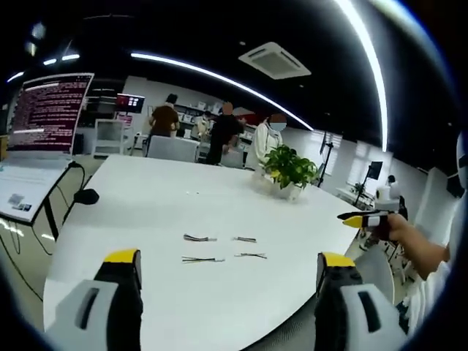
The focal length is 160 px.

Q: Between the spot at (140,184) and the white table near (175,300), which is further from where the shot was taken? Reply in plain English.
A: The spot at (140,184) lies farther out.
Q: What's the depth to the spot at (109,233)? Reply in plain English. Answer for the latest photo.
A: Around 27.9 centimeters.
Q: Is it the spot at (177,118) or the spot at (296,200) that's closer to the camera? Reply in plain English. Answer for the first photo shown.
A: The spot at (296,200) is closest.
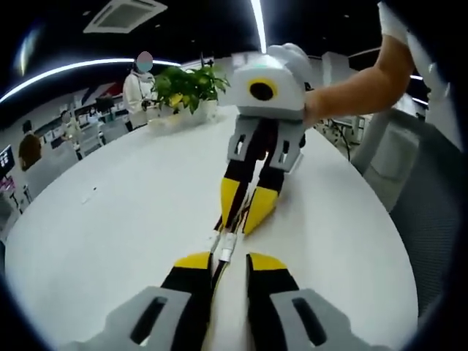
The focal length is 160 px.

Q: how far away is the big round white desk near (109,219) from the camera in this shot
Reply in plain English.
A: 18.3 centimeters.
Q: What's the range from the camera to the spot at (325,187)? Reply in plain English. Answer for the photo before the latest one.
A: 526.8 centimeters from the camera.
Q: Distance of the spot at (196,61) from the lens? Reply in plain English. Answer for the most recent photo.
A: I'd say 445.3 centimeters.
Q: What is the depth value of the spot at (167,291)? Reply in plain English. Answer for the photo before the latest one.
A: It's 21.2 centimeters away.
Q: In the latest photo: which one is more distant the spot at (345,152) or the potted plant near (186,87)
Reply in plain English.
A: The spot at (345,152) is deeper.
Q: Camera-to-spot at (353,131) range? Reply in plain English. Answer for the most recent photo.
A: 228.0 centimeters or so.
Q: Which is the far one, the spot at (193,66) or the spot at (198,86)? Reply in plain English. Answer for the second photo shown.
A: the spot at (193,66)
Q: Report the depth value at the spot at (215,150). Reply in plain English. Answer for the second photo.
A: Somewhere near 37.7 centimeters.
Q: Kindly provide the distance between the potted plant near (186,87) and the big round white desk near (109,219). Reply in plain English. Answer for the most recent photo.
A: That's roughly 59.8 centimeters.
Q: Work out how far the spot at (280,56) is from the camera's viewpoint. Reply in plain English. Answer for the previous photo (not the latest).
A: 172.0 centimeters from the camera.
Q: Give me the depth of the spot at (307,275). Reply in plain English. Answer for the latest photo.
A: I'd say 11.0 centimeters.
